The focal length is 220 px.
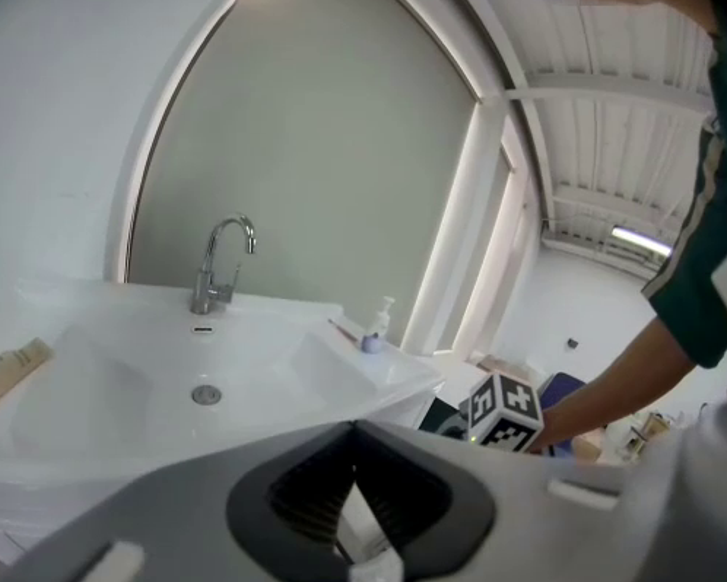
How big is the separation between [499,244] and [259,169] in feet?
7.900

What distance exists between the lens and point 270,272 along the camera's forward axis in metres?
0.773

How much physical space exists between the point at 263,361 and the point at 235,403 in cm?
15.9

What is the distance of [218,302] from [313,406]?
37.0 centimetres

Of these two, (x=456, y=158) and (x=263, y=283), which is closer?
(x=263, y=283)

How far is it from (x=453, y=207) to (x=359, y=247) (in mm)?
868

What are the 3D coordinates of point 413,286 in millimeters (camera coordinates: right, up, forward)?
(337, 32, 1467)

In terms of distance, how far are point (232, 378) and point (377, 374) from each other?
363 mm

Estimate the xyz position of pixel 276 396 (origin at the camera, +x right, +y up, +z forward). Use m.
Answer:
(-0.208, -0.252, 0.466)

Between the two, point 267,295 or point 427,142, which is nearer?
point 267,295

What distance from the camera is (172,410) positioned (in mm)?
306

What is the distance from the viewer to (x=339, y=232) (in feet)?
3.080

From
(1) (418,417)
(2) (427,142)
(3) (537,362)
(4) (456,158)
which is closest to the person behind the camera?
(1) (418,417)

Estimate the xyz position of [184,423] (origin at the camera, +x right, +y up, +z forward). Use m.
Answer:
(-0.340, -0.248, 0.295)

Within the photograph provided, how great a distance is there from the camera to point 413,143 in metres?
1.095

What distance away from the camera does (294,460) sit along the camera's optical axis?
0.056m

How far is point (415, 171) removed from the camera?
1164mm

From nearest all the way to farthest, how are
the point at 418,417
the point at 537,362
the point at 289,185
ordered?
the point at 418,417
the point at 289,185
the point at 537,362

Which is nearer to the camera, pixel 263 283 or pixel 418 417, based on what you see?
pixel 418 417

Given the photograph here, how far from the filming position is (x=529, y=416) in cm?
17.8

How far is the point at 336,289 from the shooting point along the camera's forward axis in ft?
3.315

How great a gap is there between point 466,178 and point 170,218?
5.566 ft

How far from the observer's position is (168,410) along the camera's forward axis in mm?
299
